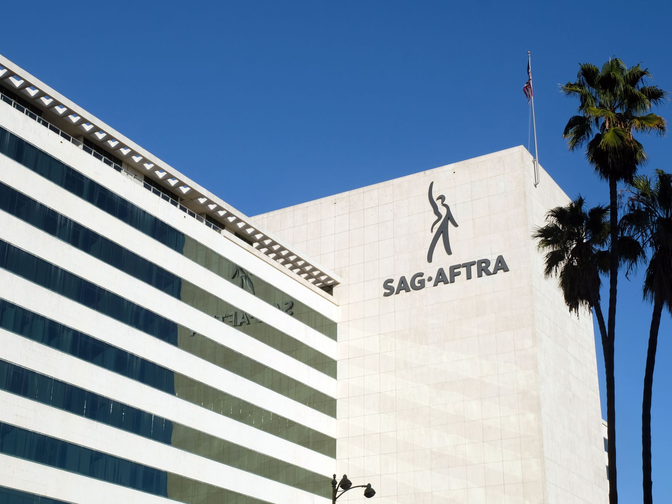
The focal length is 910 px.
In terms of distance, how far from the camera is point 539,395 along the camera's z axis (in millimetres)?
61216

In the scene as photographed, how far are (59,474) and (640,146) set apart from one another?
31728mm

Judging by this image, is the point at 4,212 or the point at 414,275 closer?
the point at 4,212

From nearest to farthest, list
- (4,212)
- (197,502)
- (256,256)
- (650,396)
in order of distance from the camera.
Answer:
1. (650,396)
2. (4,212)
3. (197,502)
4. (256,256)

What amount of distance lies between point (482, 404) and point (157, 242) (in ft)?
82.5

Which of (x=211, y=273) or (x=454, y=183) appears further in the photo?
(x=454, y=183)

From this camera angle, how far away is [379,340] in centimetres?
6939

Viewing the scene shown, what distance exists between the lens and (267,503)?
59388 mm

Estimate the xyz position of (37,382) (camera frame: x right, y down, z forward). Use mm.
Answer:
(-14905, 6495, 45155)

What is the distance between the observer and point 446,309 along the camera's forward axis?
67.3 meters

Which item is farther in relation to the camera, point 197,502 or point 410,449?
point 410,449

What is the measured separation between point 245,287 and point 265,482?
13075 mm

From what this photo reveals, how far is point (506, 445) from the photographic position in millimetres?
61237

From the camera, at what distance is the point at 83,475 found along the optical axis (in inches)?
1833

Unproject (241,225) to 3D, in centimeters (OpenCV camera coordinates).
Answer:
(-667, -189, 6378)

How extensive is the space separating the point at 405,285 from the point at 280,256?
9.95 metres

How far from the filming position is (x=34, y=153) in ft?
157

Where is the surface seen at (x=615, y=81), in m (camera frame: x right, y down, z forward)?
(12.33, -7.51, 39.96)

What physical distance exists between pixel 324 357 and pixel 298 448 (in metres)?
8.27

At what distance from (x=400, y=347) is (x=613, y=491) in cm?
3573

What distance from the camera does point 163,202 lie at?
56767mm

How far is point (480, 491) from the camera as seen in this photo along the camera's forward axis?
201 ft

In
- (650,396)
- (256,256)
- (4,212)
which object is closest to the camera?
(650,396)
